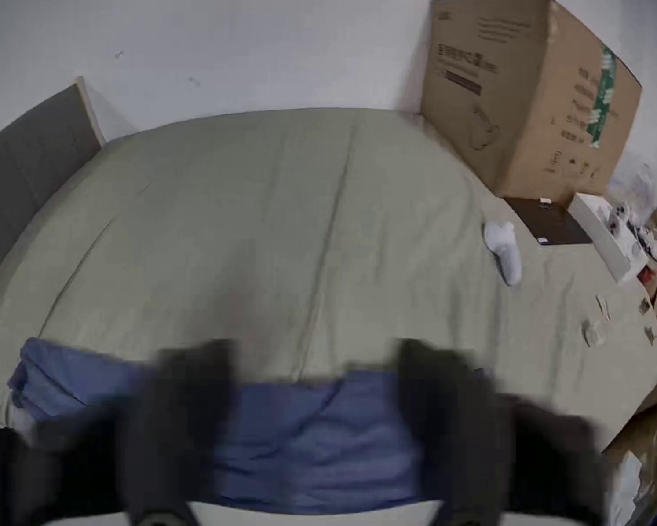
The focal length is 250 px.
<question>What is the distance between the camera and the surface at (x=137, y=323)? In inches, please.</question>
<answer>I'd estimate 11.3 in.</answer>
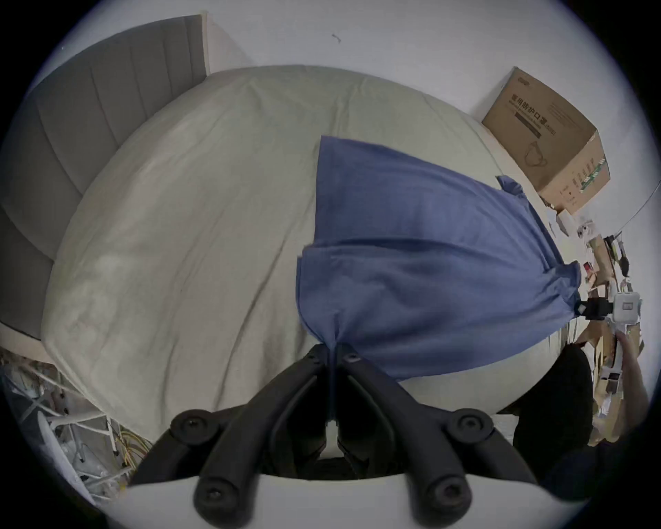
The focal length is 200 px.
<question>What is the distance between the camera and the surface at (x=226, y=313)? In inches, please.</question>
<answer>I'd estimate 6.0 in.</answer>
